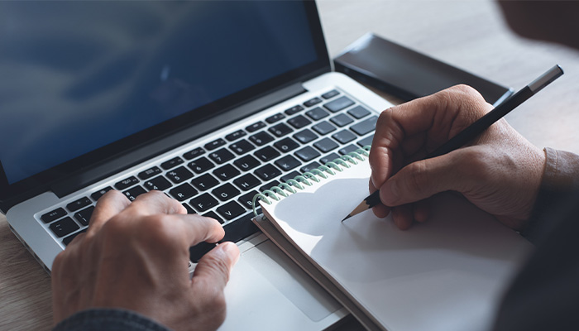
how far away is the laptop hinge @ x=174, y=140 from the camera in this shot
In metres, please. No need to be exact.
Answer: About 0.63 m
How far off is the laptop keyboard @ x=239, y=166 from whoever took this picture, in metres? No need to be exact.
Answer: About 0.60 m
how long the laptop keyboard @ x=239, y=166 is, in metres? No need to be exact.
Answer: About 0.25 m
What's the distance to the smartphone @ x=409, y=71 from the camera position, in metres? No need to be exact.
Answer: About 0.69 m
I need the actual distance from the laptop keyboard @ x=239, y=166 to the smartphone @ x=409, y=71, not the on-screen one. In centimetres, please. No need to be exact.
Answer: About 18 cm
